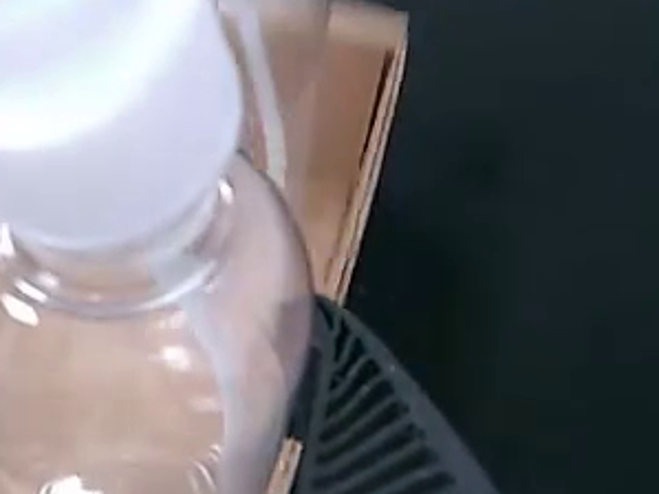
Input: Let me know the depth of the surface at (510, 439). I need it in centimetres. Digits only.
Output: 21.8
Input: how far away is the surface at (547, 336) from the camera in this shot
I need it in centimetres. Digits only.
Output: 23.4
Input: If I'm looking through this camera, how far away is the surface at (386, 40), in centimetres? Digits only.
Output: 21.2
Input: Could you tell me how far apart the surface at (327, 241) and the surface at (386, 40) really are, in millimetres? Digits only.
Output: 50
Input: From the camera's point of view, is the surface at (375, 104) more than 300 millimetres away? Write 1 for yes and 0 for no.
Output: 0
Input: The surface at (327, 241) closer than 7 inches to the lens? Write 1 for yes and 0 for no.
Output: 0
